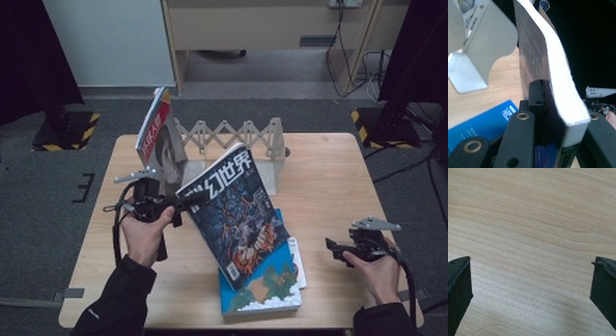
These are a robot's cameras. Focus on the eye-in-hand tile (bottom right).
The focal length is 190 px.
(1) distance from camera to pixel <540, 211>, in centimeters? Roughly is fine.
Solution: ~17 cm
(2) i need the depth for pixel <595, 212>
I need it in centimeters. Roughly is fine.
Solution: ~17 cm
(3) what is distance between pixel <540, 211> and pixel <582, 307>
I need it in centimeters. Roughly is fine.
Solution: ~9 cm
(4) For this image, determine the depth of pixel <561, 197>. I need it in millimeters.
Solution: ~183 mm
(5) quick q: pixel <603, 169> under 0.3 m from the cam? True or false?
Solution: true
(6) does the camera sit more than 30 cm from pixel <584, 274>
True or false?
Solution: false
